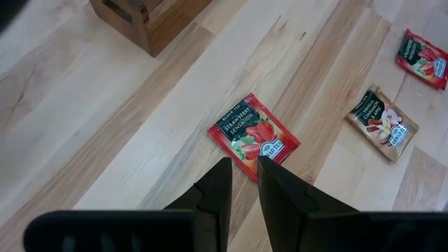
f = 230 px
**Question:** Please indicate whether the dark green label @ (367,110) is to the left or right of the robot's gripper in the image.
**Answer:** Right.

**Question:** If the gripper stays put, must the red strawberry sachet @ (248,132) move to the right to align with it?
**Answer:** No.

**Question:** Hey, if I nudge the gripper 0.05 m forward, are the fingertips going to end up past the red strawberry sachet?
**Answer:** No.

